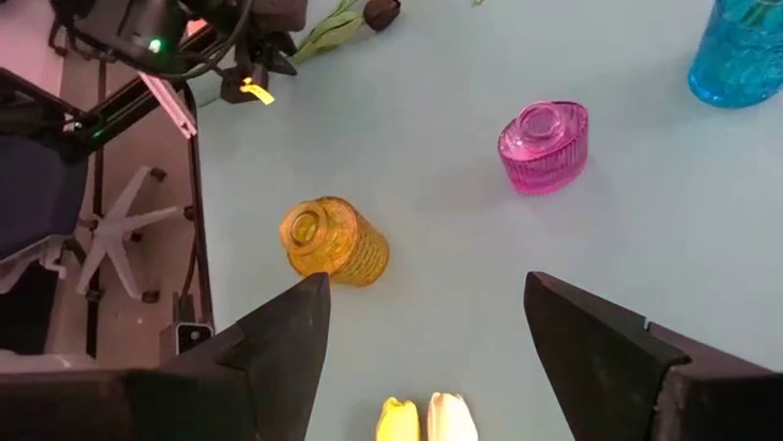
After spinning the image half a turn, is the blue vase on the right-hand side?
no
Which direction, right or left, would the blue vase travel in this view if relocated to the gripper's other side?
left
